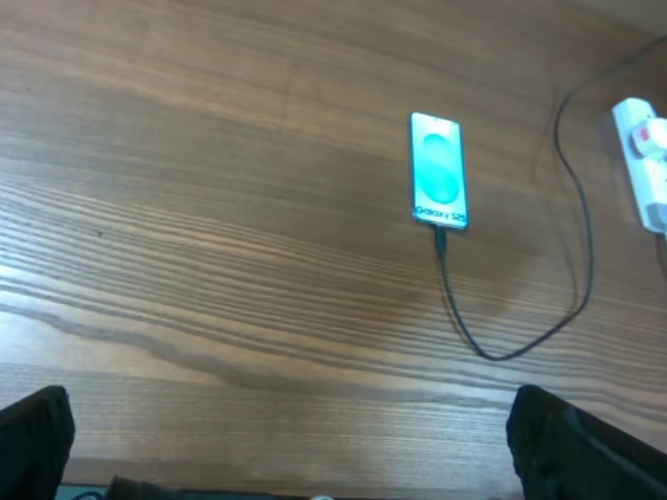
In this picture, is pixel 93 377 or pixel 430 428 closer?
pixel 93 377

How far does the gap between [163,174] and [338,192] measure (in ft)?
0.595

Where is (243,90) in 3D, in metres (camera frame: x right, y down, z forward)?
(-0.099, -0.174, 0.487)

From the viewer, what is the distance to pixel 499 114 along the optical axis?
24.44 inches

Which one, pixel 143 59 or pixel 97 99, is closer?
pixel 97 99

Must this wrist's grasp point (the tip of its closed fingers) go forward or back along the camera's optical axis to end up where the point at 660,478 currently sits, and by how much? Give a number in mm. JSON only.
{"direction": "back", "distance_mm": 32}

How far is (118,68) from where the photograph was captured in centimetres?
44.1

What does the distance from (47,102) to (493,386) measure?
52.5 cm

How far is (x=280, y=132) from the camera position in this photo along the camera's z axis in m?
0.486

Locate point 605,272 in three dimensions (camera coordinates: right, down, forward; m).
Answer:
(0.340, 0.029, 0.594)

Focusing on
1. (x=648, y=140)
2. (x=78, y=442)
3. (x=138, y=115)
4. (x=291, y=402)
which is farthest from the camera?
(x=648, y=140)

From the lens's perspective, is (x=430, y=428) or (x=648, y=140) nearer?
(x=430, y=428)

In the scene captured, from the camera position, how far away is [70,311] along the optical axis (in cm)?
35.5

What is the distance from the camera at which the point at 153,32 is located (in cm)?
46.9

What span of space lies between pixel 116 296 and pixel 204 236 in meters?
0.095

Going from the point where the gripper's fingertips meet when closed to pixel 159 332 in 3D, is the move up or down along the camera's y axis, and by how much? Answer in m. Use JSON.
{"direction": "down", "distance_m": 0.037}

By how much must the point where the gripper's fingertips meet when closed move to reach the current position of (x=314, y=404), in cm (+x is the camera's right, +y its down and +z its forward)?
(-0.8, 10.6, 31.2)

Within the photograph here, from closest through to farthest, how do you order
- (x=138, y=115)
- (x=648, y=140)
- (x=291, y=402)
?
(x=291, y=402)
(x=138, y=115)
(x=648, y=140)

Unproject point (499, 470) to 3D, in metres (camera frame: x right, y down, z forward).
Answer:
(0.162, 0.216, 0.453)

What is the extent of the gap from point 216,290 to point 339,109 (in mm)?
261

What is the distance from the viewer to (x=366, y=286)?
0.463m

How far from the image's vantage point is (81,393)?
34.0 cm

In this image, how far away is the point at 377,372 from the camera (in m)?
0.439

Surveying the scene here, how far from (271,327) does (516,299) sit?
0.287 meters

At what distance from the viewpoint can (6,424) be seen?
2.75 inches

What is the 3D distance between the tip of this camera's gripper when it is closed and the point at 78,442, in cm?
32.1

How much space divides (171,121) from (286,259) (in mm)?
182
